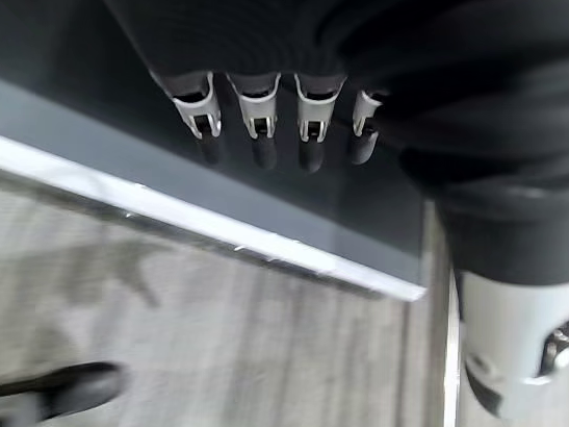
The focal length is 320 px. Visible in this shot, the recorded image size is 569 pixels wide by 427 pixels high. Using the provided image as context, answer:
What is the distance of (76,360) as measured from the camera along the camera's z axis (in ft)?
1.699

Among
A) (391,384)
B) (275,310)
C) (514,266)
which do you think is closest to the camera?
(514,266)

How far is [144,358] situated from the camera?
1.829 ft

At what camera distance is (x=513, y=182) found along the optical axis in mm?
59

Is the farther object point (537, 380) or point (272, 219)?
point (272, 219)

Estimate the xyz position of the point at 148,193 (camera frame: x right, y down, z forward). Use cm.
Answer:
(-19.3, -2.8, 48.5)

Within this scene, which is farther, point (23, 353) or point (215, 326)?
point (215, 326)

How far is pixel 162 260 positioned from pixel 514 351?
583mm

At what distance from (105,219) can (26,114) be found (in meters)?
0.200

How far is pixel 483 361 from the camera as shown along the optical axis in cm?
13.5

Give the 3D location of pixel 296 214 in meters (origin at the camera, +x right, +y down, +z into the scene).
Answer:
(0.023, 0.002, 0.589)

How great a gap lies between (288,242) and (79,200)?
1.167 ft

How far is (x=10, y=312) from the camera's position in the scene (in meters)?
0.498

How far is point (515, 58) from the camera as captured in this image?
0.042 meters

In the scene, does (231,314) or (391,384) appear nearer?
(231,314)

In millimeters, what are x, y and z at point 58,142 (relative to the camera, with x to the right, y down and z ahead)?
(-286, -89, 447)

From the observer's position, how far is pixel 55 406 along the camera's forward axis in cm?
48.0

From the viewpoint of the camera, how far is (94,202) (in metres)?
0.586

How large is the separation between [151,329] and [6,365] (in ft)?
0.628

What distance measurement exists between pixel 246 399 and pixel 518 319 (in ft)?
2.056

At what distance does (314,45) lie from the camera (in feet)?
0.215

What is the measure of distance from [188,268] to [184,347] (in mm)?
144

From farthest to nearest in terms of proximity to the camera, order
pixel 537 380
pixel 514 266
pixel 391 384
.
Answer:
pixel 391 384
pixel 537 380
pixel 514 266
